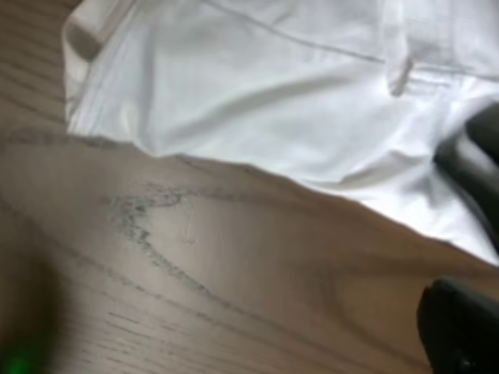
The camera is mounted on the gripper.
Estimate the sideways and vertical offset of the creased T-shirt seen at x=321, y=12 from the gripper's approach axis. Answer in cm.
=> The sideways and vertical offset from the gripper's axis to the creased T-shirt seen at x=321, y=12 is 5.0 centimeters right and 3.3 centimeters up.
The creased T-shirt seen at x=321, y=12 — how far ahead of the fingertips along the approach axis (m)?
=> The creased T-shirt seen at x=321, y=12: 0.128 meters.
